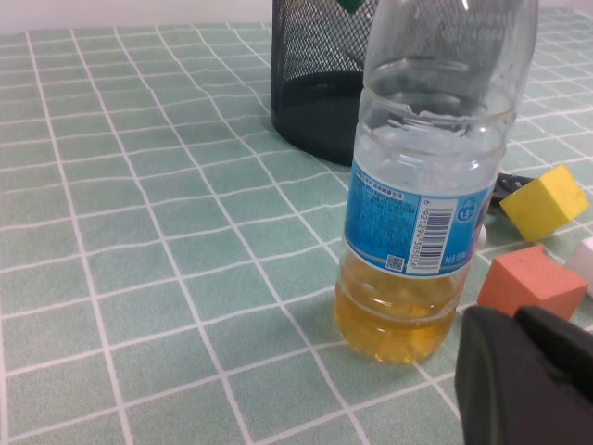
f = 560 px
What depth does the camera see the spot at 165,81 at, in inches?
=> 22.6
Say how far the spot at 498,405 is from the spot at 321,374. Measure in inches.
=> 8.0
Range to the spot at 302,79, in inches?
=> 19.5
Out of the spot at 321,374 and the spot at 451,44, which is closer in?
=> spot at 451,44
